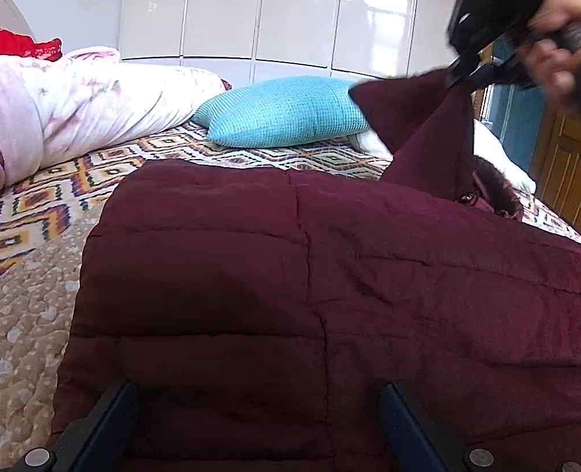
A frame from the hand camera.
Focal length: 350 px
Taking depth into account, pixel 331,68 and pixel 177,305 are 79.9 inches apart.
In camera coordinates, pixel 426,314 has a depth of 5.6 inches.
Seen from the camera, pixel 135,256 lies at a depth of 5.2 inches.
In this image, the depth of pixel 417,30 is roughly 67.8 inches.
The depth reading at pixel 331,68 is 73.5 inches.
